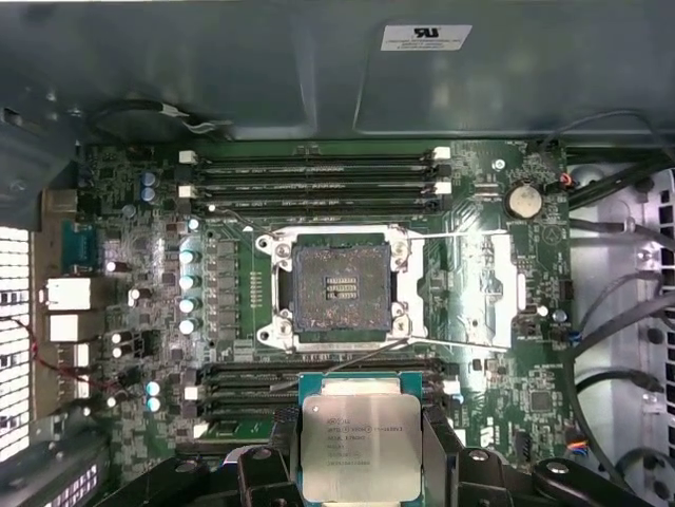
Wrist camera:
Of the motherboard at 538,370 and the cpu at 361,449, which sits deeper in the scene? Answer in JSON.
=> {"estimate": "motherboard"}
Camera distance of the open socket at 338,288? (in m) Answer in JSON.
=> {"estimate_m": 0.252}
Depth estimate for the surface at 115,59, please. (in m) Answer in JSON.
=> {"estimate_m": 0.162}
